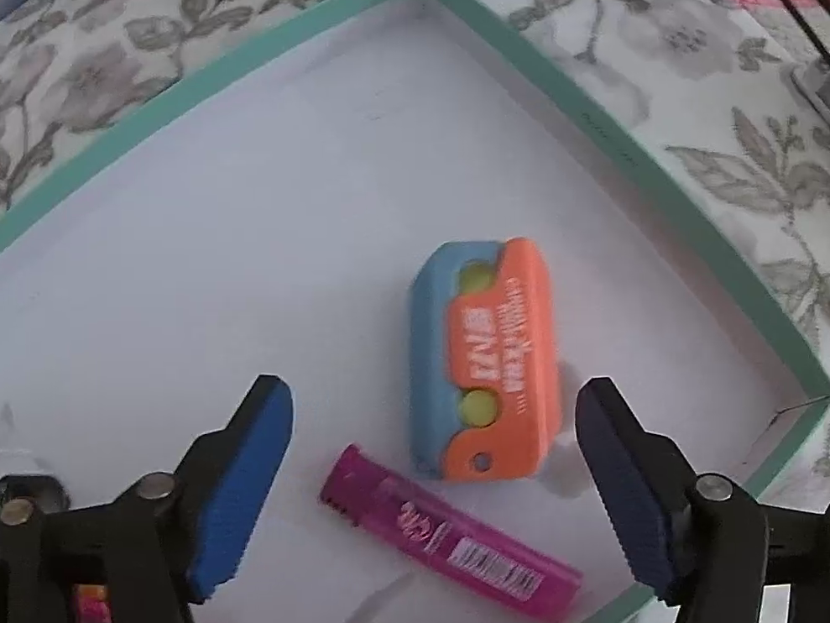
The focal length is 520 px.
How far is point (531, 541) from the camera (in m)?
0.132
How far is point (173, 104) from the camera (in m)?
0.180
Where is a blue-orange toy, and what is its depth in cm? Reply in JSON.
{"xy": [482, 331], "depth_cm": 13.8}
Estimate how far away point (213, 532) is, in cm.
6.5
